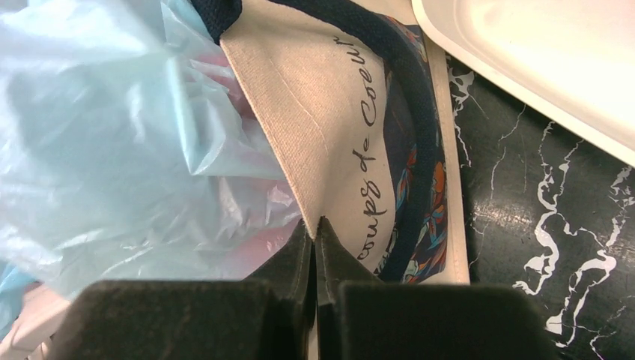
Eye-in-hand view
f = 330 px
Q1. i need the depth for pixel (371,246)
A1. ~7 inches

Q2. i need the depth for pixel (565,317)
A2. ~12 inches

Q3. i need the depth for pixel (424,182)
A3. ~8 inches

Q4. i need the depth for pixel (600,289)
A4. ~12 inches

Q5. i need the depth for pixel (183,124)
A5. ~6 inches

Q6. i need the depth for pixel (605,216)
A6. ~11 inches

